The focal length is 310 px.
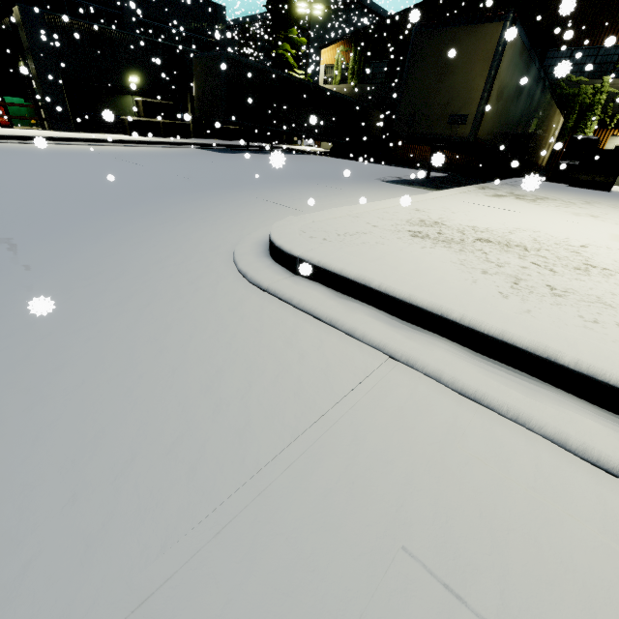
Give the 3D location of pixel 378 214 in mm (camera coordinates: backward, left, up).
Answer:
(-4816, -1076, 1483)

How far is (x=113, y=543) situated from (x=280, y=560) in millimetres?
586

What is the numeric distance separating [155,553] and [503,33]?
1152 centimetres

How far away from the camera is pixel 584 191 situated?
10742 mm

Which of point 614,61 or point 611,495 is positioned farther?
point 614,61

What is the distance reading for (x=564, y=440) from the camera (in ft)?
5.07

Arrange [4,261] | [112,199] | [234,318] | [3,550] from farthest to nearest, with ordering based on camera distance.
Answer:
1. [112,199]
2. [4,261]
3. [234,318]
4. [3,550]

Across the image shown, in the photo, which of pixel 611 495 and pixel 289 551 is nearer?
pixel 289 551

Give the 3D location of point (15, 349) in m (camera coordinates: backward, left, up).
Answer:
(-1.89, 1.79, -0.25)

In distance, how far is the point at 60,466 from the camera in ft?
4.24

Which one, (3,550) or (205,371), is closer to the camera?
(3,550)

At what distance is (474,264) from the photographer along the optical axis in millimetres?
3139

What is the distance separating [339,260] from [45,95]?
2139cm

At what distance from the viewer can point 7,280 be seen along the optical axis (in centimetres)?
264

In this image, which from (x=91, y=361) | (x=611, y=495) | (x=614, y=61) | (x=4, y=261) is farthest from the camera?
(x=614, y=61)

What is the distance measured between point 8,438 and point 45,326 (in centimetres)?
99

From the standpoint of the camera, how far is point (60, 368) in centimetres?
178

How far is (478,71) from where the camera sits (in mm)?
8234

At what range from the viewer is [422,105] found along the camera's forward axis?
9336mm

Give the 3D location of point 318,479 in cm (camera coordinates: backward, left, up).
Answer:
(-133, -4, -73)

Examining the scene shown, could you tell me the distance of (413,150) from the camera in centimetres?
2439

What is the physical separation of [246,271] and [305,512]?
7.37ft

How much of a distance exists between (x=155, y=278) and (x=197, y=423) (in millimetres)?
1850
